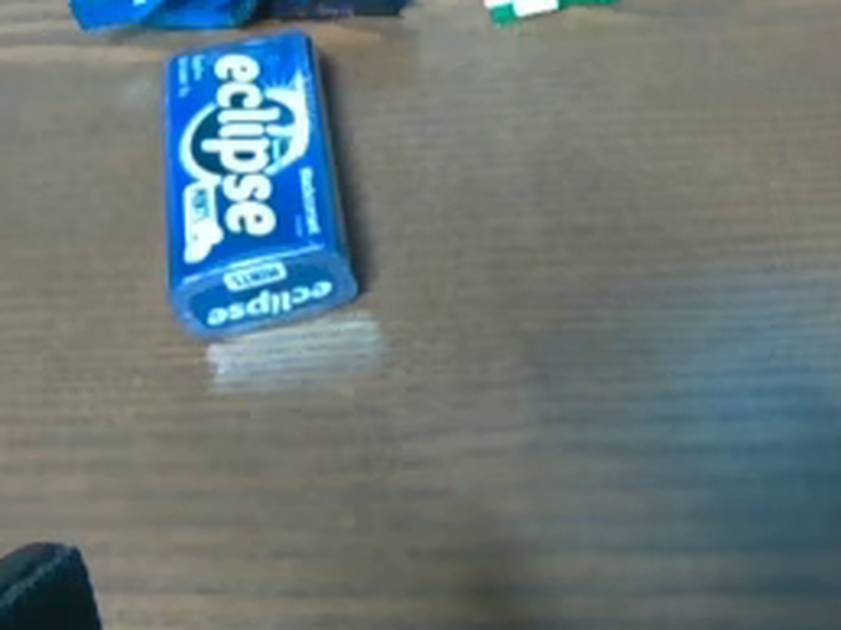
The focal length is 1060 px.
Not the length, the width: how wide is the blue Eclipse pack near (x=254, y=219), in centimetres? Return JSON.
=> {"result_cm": 3.7}
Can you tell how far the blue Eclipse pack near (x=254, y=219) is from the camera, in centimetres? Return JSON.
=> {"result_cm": 23.7}
